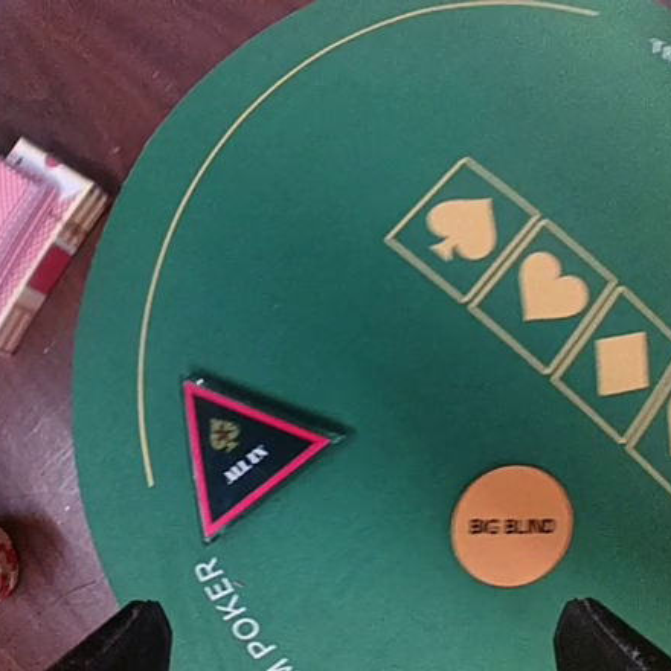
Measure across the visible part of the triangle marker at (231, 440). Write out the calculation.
Actual size: about 5.4 cm
Endpoints: (185, 383), (272, 491)
Size in pixels = sqrt((272 - 185)^2 + (491 - 383)^2) = 139 px
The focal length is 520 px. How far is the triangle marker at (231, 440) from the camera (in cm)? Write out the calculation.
Distance from the camera = focal length * actual size / size in pixels = 520 * 5.4 / 139 = 20.2 cm
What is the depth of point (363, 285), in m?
0.210
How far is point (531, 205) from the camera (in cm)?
21.4
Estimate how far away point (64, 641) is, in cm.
19.1
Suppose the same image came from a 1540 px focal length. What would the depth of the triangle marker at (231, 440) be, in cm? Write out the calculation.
Distance from the camera = focal length * actual size / size in pixels = 1540 * 5.4 / 139 = 59.8 cm
